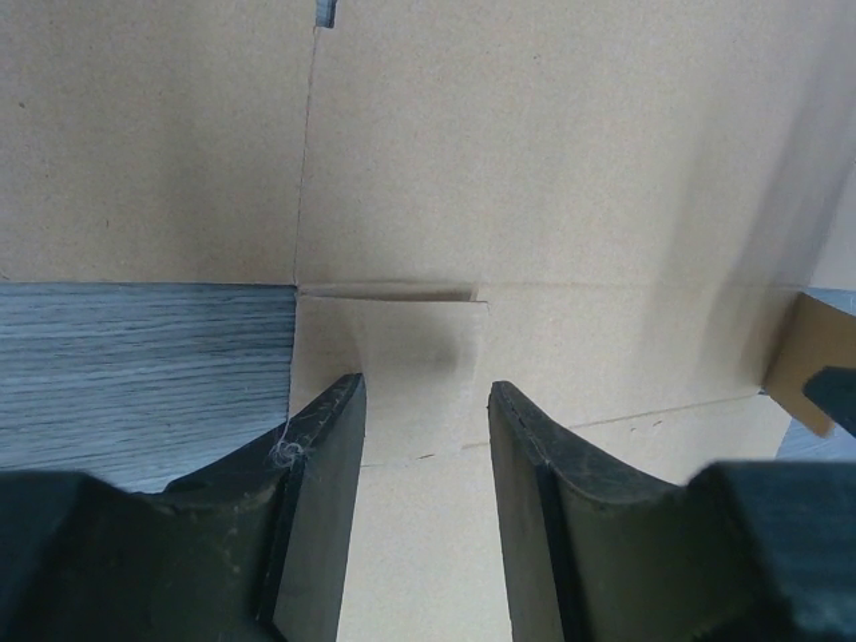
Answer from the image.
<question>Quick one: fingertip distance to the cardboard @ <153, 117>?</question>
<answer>I'd put it at 91 mm.</answer>
